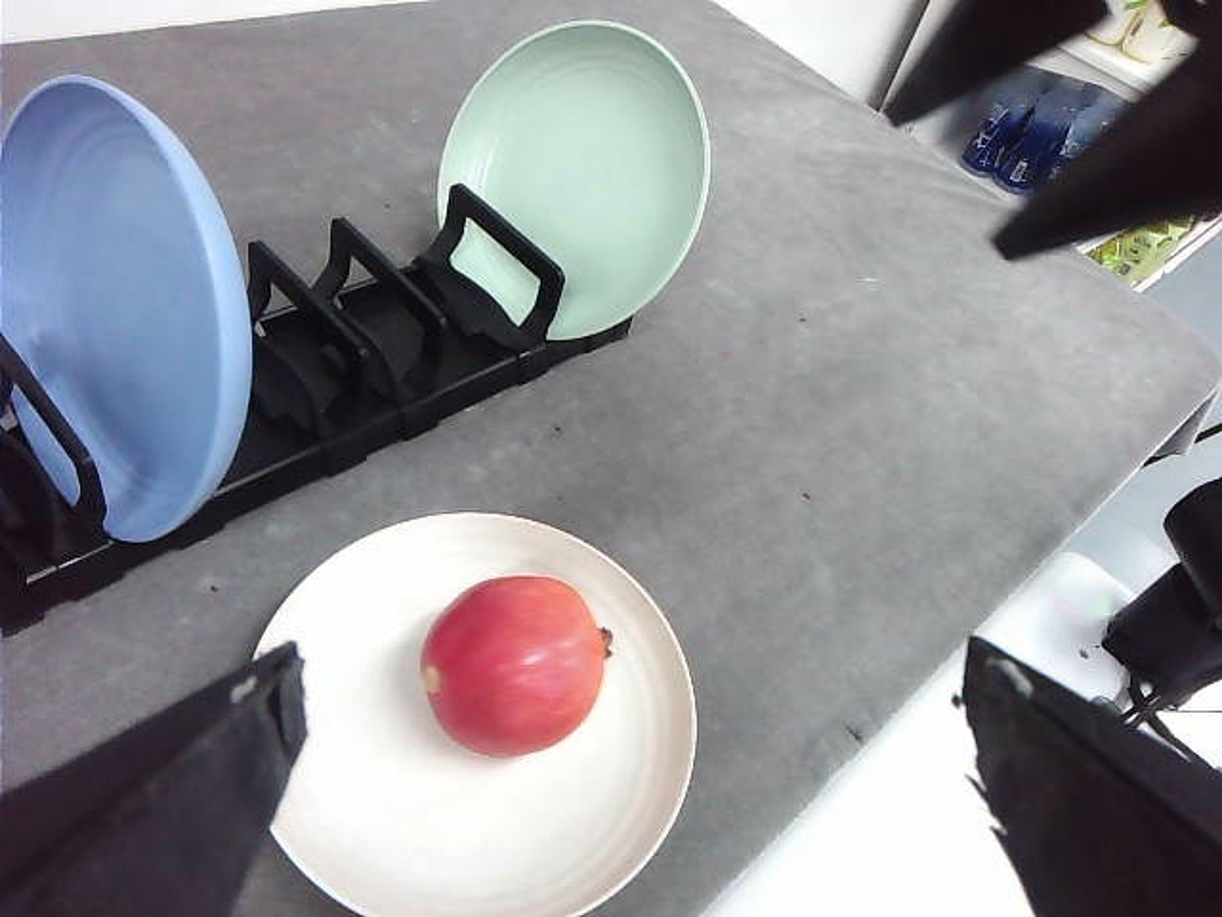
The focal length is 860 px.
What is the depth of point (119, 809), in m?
0.081
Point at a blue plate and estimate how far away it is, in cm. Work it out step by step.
Pixel: (125, 314)
Endpoints: (23, 101), (221, 479)
Size in pixels = √((221 − 23)² + (479 − 101)²) = 427 px
Physical size ≈ 19.1 cm
Distance = focal length × physical size ÷ size in pixels = 860 × 19.1 ÷ 427 = 38.5 cm
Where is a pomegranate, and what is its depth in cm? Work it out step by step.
Pixel: (516, 650)
Endpoints: (447, 732), (580, 598)
Size in pixels = √((580 − 447)² + (732 − 598)²) = 189 px
Physical size ≈ 7.9 cm
Distance = focal length × physical size ÷ size in pixels = 860 × 7.9 ÷ 189 = 35.9 cm
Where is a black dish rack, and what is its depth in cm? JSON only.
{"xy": [367, 362], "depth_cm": 45.5}
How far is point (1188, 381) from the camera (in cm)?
78.1
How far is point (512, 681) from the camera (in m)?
0.358
